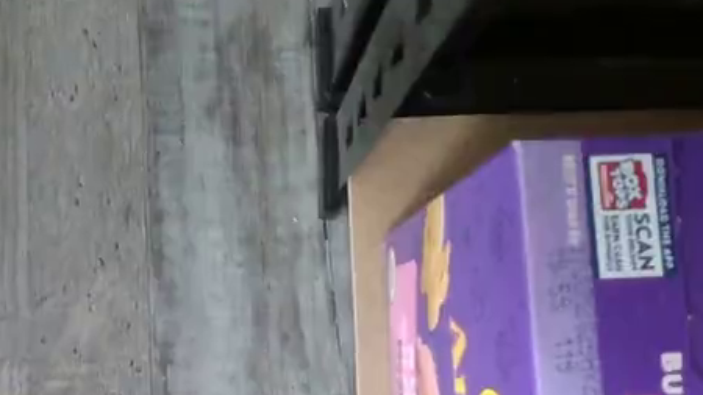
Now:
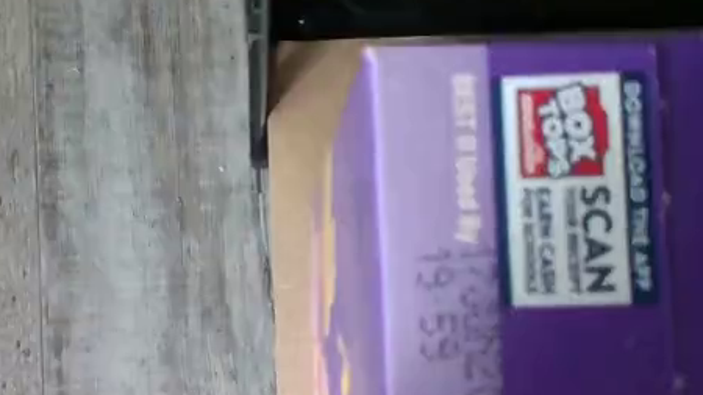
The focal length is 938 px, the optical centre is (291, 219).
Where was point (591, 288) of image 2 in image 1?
[642, 267]
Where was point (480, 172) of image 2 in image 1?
[579, 207]
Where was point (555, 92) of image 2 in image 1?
[618, 164]
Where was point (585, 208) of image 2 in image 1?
[636, 225]
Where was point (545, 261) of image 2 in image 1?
[617, 254]
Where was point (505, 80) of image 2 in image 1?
[591, 158]
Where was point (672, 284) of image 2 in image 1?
[684, 264]
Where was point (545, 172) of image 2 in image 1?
[615, 206]
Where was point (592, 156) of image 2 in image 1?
[639, 198]
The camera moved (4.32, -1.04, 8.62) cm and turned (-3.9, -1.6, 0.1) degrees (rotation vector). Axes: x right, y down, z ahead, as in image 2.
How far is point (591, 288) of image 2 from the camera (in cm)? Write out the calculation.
Match in image 1: (642, 267)
Lens distortion: small
Corrected for the turn = (642, 267) rotated by (3.9, 1.6, -0.1) degrees = (672, 203)
Parallax in y = 203 - 288 = -85 px
Pixels from centre = 203 - 219 = -16 px
Depth = (focal length × move down - pixels from centre × move ahead) / parallax = (938 × (-1.04) - (-16) × 8.62) / (-85) = (-975.52 - (-137.92)) / (-85) = -837.6 / (-85) = 9.9 cm
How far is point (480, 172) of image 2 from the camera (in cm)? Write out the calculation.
Match in image 1: (579, 207)
Lens distortion: small
Corrected for the turn = (579, 207) rotated by (3.9, 1.6, -0.1) degrees = (609, 142)
Parallax in x = 609 - 480 = 129 px
Pixels from centre = 609 - 291 = 318 px
Depth = (focal length × move right - pixels from centre × move ahead) / parallax = (938 × 4.32 - 318 × 8.62) / 129 = (4052.16 - 2741.16) / 129 = 1311 / 129 = 10.2 cm
